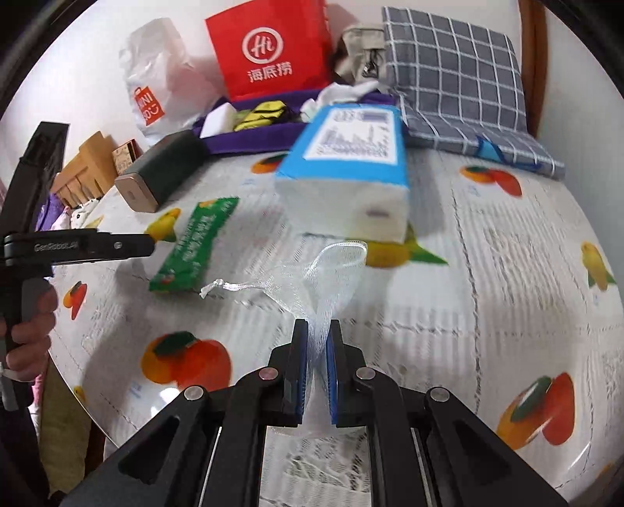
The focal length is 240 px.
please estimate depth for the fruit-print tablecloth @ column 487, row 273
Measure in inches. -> about 5.7 in
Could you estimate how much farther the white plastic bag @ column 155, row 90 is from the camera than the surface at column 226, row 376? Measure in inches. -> about 7.5 in
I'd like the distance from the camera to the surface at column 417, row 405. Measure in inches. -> about 2.5 in
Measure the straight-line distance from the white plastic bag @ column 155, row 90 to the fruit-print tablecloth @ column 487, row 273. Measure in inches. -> about 24.7 in
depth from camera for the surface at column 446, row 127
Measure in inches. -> about 9.5 in
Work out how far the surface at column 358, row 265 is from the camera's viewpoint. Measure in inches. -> about 6.3 in
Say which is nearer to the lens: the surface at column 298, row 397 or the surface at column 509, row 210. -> the surface at column 298, row 397
